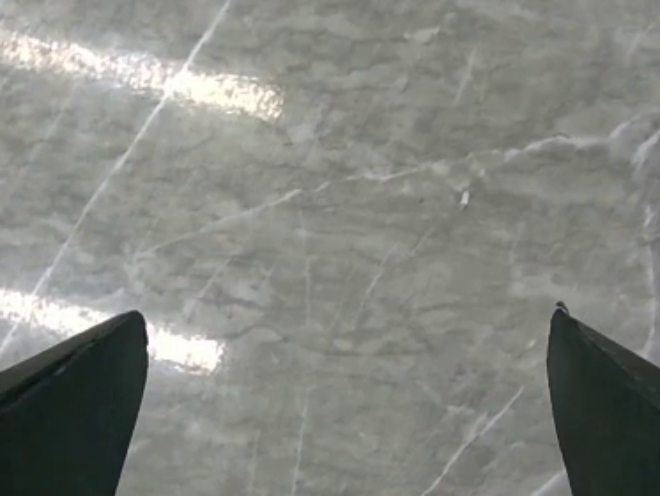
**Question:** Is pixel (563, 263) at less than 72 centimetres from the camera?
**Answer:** yes

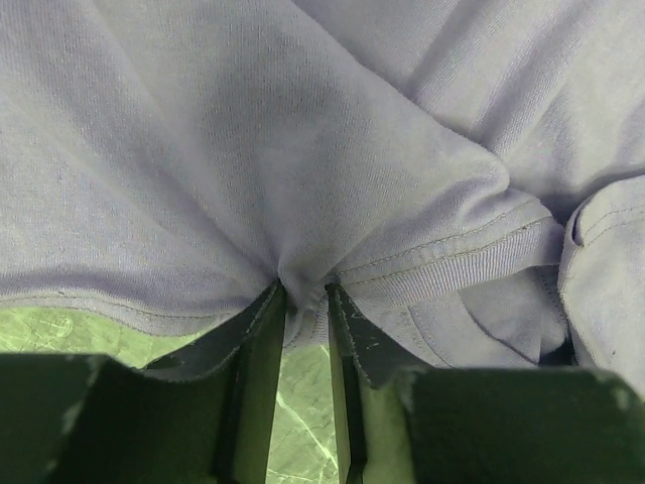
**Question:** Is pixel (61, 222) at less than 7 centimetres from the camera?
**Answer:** no

